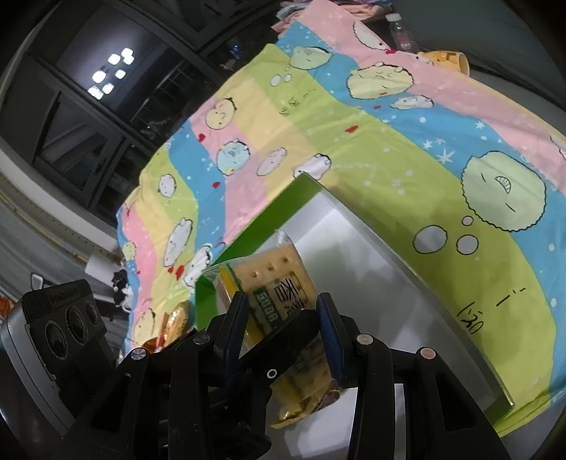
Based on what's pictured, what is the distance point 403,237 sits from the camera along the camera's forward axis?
19.8 centimetres

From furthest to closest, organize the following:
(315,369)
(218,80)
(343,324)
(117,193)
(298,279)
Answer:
(117,193)
(218,80)
(298,279)
(315,369)
(343,324)

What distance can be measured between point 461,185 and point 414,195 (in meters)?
0.061

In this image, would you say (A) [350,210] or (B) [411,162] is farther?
(B) [411,162]

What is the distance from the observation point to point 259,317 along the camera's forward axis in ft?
0.414

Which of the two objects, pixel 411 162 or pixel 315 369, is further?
pixel 411 162

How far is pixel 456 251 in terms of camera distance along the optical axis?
0.504 ft

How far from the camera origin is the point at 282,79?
442mm

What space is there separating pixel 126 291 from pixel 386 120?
40.52 inches

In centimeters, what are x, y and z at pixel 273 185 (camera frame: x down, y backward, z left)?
(-10.6, -39.8, 1.5)

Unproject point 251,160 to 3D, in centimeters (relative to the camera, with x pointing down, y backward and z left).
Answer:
(-21.3, -53.7, 7.8)

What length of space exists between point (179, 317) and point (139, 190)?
584 millimetres

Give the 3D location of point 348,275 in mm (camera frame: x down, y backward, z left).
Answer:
(34, -214, -68)

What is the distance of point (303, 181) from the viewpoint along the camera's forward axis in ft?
0.781

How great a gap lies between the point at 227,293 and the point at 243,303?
0.024m

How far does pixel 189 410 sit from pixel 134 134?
1.409 metres

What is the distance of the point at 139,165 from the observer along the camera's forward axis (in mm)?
1113

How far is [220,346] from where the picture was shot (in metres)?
0.076

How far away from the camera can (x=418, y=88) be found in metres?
0.294

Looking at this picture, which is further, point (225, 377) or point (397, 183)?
point (397, 183)

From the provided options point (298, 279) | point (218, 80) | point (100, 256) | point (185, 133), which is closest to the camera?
point (298, 279)

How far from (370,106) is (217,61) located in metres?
1.050

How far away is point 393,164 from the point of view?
24.8cm
